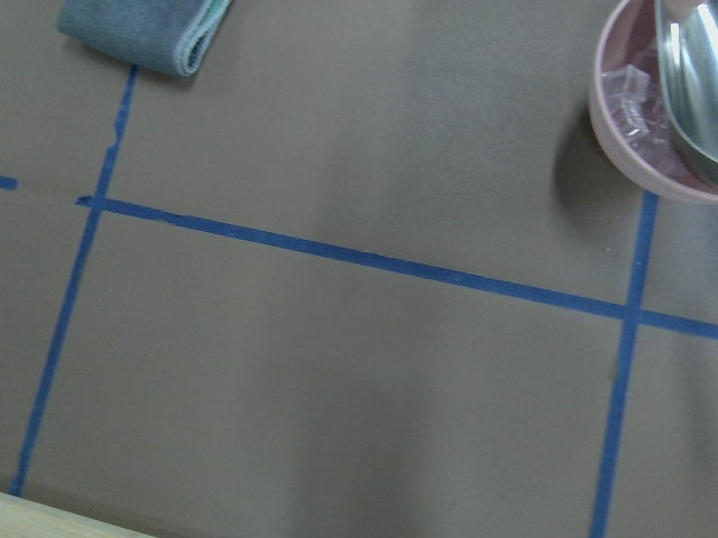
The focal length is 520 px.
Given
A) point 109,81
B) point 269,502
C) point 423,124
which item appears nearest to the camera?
point 269,502

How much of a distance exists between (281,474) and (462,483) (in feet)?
0.41

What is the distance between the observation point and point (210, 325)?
38.6 centimetres

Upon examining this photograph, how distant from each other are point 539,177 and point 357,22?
185 millimetres

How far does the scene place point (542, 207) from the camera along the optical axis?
0.37 meters

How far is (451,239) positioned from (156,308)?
22.6 centimetres

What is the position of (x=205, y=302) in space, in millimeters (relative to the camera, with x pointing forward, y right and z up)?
(389, -116, -26)

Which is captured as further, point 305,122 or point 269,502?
point 305,122

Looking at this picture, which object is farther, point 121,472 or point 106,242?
point 106,242

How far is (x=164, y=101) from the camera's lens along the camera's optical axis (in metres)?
0.41

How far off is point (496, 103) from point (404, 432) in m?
0.25

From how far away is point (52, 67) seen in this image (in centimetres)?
42.8

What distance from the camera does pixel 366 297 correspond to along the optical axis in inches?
14.84

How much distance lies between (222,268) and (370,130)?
153 millimetres

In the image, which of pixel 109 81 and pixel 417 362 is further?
pixel 109 81

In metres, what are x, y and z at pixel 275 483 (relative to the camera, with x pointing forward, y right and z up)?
(0.366, -0.060, -0.153)

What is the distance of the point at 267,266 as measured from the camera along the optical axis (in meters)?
0.39

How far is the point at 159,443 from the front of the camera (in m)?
0.38

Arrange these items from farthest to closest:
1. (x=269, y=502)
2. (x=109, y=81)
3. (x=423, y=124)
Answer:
(x=109, y=81)
(x=423, y=124)
(x=269, y=502)

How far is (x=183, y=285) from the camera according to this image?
392mm

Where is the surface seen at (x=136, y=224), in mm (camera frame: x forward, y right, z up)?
(402, -174, 33)

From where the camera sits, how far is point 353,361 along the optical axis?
0.37 meters

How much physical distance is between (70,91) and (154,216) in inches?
5.22
